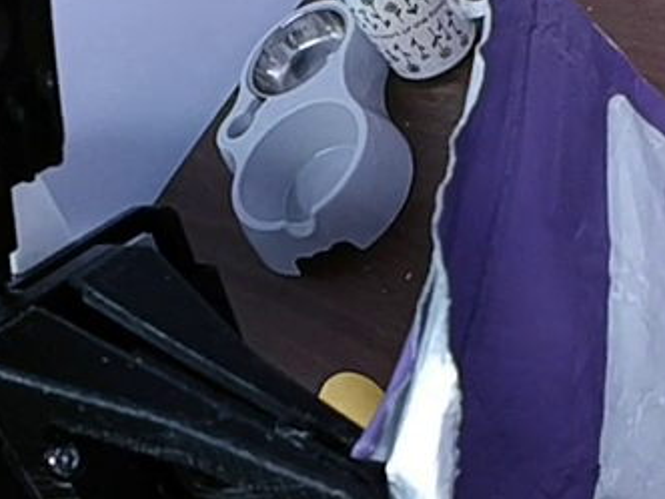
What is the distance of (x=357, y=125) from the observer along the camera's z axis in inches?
21.27

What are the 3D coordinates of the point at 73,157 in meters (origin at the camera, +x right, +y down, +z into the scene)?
(-0.291, -0.107, 0.726)

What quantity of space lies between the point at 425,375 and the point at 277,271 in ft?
1.581

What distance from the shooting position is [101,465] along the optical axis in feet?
0.411

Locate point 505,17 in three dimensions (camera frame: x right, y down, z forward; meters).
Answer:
(0.028, -0.038, 0.103)

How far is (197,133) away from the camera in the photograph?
82.1cm

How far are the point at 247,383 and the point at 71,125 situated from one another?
678mm

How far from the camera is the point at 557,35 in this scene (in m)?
0.108

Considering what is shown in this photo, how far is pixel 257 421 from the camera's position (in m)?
0.107

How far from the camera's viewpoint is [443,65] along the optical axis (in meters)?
0.577

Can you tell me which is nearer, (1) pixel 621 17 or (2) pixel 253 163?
(1) pixel 621 17

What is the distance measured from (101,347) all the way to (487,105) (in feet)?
0.258

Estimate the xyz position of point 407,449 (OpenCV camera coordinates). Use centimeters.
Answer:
(1.1, 2.9, 9.6)

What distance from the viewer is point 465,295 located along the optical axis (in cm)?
9.6

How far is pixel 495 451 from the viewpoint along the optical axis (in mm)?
96

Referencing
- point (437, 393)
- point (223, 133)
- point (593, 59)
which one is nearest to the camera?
point (437, 393)

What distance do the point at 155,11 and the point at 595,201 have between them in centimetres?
72.8

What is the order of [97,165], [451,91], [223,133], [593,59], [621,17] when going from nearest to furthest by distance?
[593,59] → [621,17] → [451,91] → [223,133] → [97,165]

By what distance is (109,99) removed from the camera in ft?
2.409

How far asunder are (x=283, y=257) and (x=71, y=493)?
0.431 metres

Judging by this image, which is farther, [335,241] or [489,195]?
[335,241]

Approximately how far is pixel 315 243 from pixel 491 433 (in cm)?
43.6

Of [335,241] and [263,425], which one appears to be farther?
[335,241]
